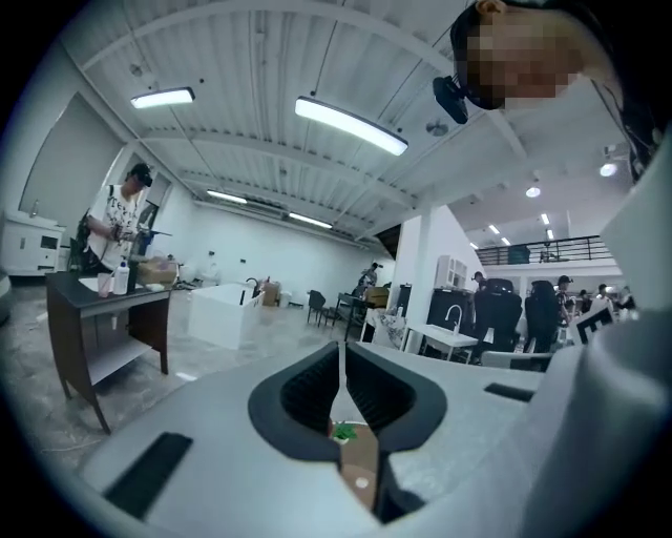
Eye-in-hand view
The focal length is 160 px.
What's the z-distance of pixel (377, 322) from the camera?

2.0 meters

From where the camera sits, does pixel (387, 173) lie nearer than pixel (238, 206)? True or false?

True

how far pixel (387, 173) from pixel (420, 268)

1.5 meters

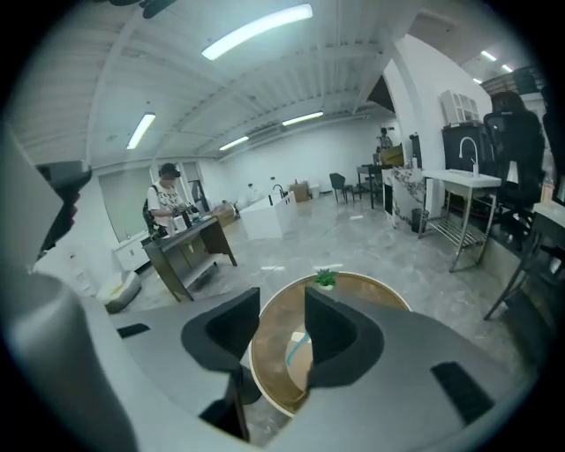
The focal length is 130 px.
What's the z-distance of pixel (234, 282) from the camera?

1.4 meters

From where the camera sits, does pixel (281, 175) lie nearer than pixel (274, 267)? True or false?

False

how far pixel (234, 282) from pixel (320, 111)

4.0 meters

